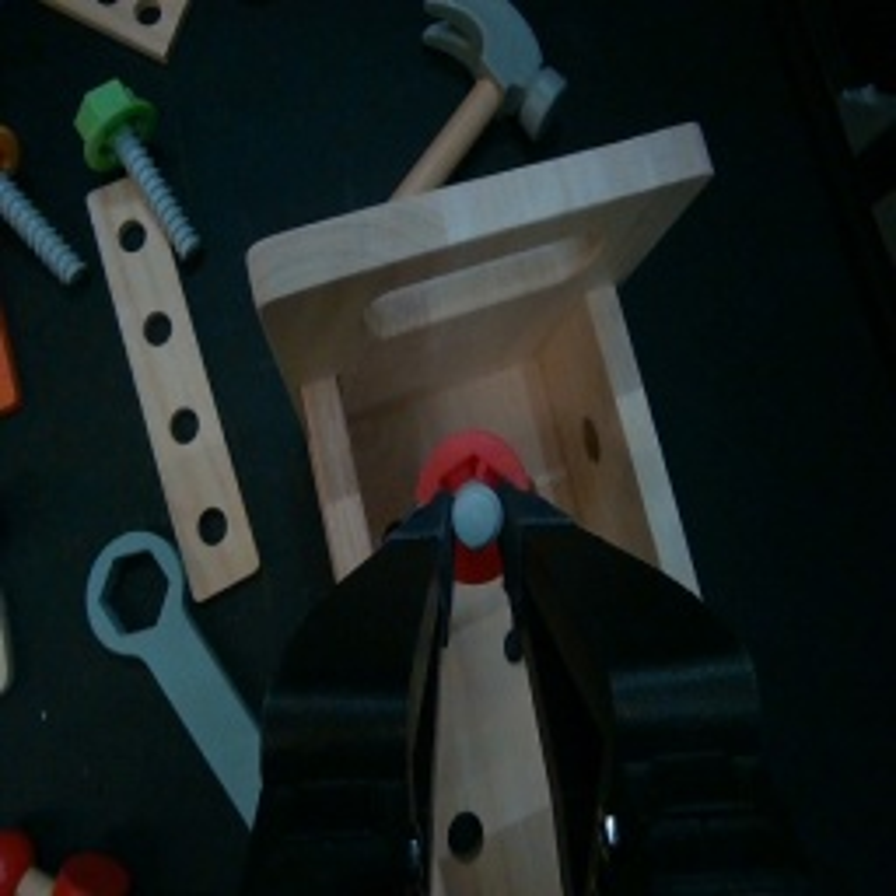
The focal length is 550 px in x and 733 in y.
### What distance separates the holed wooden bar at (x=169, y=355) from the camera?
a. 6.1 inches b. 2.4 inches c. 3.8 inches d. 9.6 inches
d

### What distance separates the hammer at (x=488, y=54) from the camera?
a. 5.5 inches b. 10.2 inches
b

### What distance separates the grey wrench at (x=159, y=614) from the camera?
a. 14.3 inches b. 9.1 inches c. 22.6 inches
b

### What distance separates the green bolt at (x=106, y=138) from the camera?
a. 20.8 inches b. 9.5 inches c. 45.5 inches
b

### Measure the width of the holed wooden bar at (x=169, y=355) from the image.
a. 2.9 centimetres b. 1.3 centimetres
a

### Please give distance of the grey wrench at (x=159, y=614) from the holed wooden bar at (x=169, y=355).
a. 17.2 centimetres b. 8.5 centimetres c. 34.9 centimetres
b

